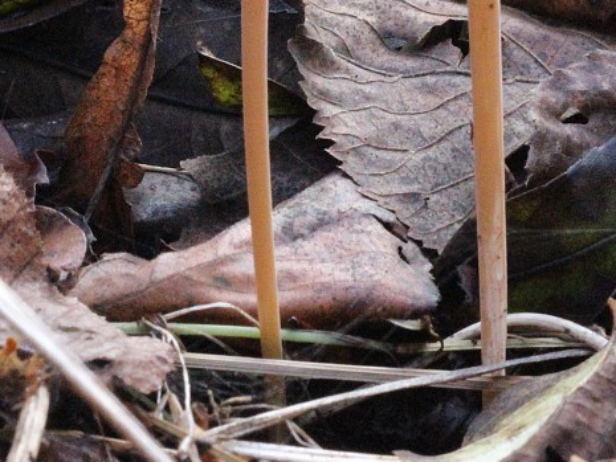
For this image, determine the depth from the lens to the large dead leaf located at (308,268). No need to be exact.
25 cm.
